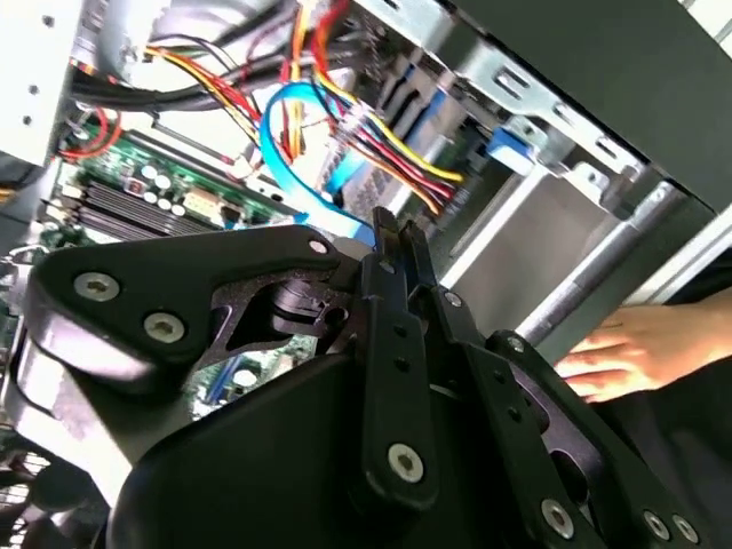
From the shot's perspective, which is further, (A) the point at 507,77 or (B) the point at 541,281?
(B) the point at 541,281

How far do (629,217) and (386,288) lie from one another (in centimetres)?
11.9

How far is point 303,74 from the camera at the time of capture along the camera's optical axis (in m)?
0.218

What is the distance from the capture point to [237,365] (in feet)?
1.314

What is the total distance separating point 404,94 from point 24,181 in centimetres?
23.5

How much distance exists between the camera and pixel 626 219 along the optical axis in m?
0.174

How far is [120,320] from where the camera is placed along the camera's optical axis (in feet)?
0.220

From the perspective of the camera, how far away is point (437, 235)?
18.6 cm

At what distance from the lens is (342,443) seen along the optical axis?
7.2 centimetres

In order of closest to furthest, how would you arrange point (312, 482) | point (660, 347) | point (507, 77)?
point (312, 482) < point (507, 77) < point (660, 347)

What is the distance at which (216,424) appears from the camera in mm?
65

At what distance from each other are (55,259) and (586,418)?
0.111 m

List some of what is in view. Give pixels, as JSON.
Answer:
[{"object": "blue data cable", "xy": [300, 189]}]

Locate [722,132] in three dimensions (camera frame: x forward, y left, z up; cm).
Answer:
(15.4, -12.3, 4.8)

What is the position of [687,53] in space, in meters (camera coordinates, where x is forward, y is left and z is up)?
(0.137, -0.099, 0.067)

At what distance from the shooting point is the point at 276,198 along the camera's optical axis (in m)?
0.326

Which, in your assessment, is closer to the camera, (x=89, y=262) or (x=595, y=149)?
(x=89, y=262)

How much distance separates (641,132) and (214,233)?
0.141 m
